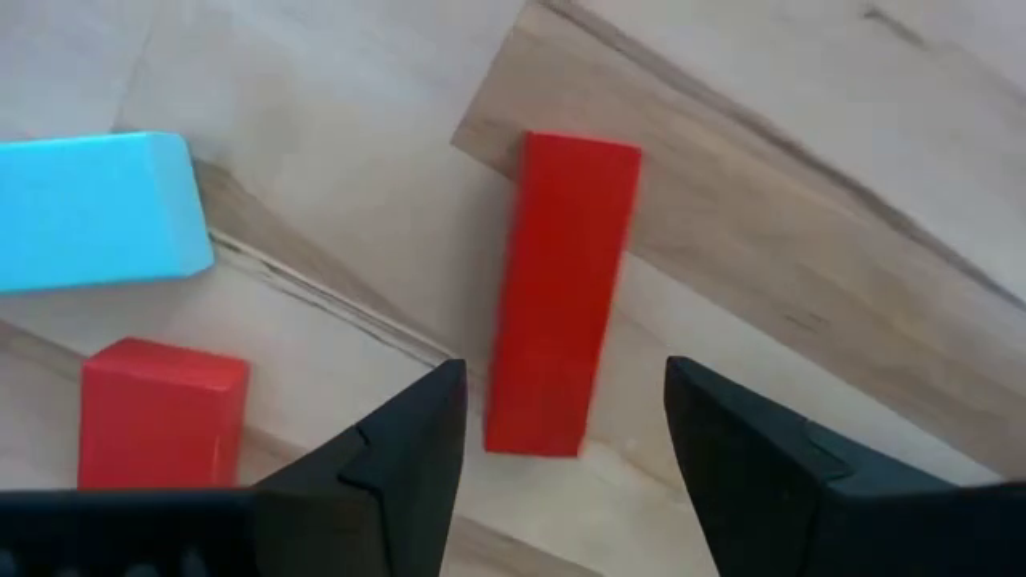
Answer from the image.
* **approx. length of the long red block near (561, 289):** 3.0 inches
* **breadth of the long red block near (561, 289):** 1.0 inches
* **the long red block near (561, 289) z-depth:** 4.7 inches
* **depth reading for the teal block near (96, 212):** 4.0 inches
